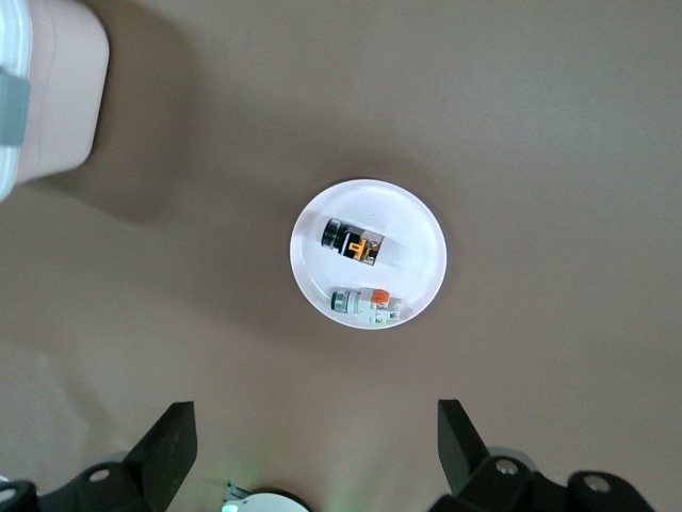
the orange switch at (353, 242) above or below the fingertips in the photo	above
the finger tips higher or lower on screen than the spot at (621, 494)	higher
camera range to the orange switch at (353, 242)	48 centimeters
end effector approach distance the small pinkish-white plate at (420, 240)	32 centimeters
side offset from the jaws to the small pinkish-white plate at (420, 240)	right 10 centimeters
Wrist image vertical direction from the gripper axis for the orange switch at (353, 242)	up
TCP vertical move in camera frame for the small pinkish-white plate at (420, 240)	up
